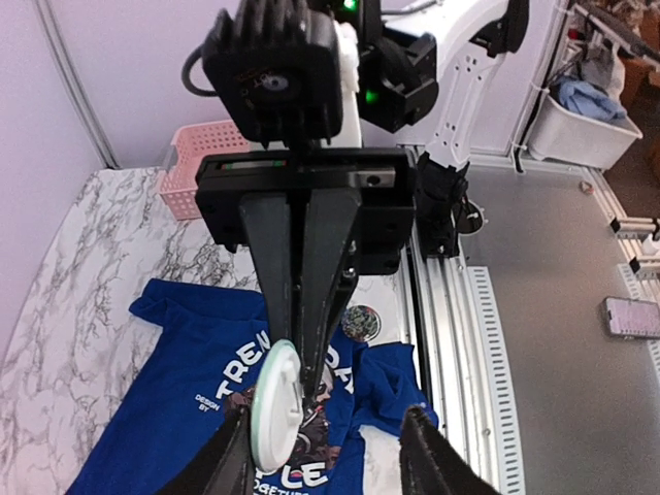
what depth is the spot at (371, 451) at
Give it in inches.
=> Looking through the camera, the spot at (371, 451) is about 15.3in away.
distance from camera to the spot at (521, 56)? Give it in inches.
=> Looking through the camera, the spot at (521, 56) is about 22.3in away.
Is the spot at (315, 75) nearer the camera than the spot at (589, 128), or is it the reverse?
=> Of the spot at (315, 75) and the spot at (589, 128), the shallower in depth is the spot at (315, 75).
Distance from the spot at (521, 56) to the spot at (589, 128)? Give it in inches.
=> The segment joining the spot at (589, 128) and the spot at (521, 56) has a length of 10.2in.
